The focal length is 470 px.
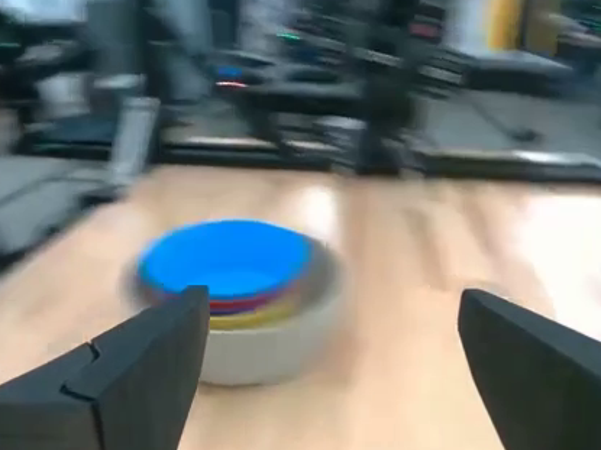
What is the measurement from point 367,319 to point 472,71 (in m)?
0.754

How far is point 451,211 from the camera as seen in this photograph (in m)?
0.609

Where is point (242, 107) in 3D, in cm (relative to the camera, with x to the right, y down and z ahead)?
(-9.3, -18.7, 74.7)

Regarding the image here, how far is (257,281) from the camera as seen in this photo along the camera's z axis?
358mm

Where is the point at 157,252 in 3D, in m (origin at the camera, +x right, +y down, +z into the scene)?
(-0.106, 0.020, 0.347)

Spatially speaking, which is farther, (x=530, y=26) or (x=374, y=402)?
(x=530, y=26)

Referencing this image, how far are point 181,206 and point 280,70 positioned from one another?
0.719 meters

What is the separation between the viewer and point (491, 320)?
3.52 inches

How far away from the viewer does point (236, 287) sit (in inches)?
11.68

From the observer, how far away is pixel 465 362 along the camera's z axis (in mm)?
346

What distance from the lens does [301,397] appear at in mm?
314

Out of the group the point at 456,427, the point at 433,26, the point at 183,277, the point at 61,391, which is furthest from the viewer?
the point at 433,26

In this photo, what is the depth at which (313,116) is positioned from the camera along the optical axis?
1.090 m

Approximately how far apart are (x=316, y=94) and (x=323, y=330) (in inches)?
32.96

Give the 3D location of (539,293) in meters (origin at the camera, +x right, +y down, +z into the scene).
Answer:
(0.222, 0.063, 0.434)

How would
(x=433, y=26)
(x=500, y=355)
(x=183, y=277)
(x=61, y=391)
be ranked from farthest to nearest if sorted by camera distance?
(x=433, y=26) → (x=183, y=277) → (x=500, y=355) → (x=61, y=391)

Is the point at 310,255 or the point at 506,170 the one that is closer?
the point at 310,255

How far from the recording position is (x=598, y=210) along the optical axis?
24.48 inches

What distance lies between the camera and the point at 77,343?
0.075m

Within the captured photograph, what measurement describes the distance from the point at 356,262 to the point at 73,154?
57.5cm

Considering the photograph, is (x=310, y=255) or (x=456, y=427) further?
(x=310, y=255)

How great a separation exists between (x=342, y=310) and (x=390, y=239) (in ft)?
0.513
